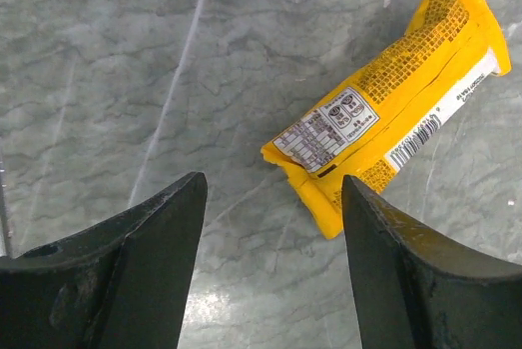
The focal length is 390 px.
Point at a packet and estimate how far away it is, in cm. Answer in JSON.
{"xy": [394, 108], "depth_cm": 17.1}
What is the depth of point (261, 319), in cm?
20.1
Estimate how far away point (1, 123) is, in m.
0.167
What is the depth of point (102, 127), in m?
0.175
